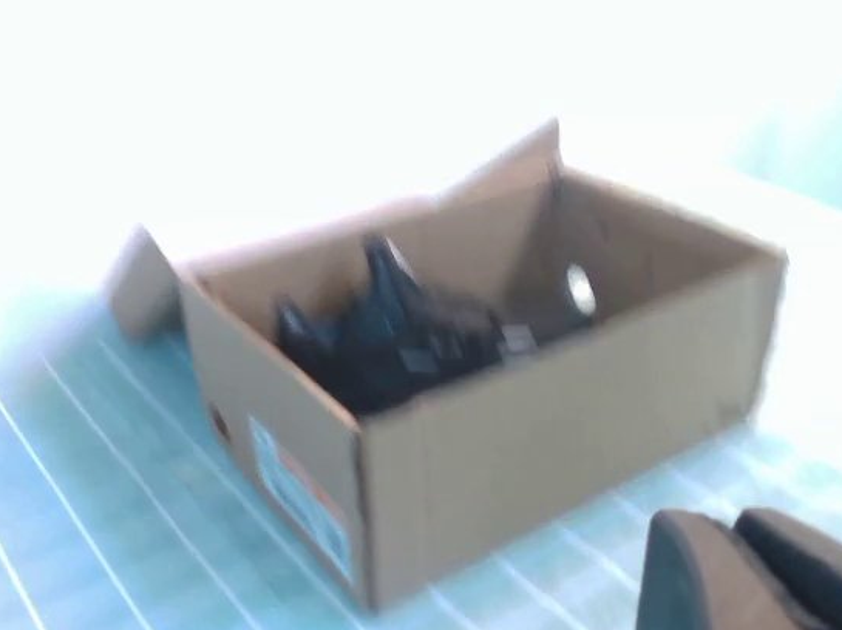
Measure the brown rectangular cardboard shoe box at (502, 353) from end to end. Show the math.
True size ≈ 37.2 cm
Endpoints: (231, 453), (781, 252)
Apparent size = √((781 - 231)² + (453 - 252)²) = 586 px
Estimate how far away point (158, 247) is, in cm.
67.1
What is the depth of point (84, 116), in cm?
69.9
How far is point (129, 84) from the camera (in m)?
0.704
